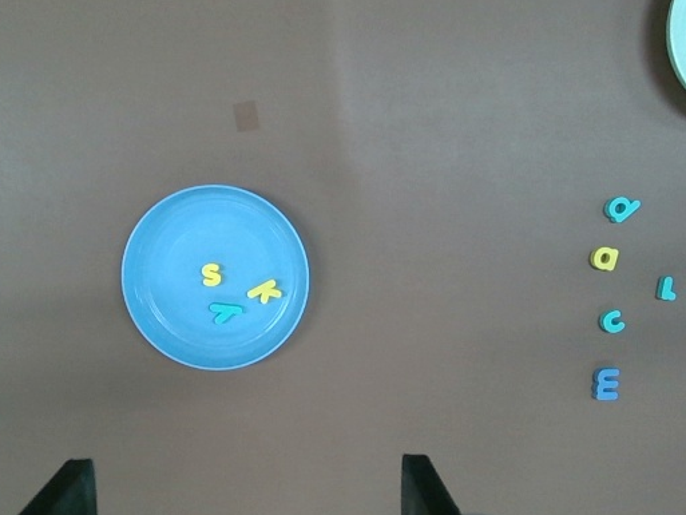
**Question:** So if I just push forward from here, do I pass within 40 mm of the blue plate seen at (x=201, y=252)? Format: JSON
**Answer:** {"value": false}

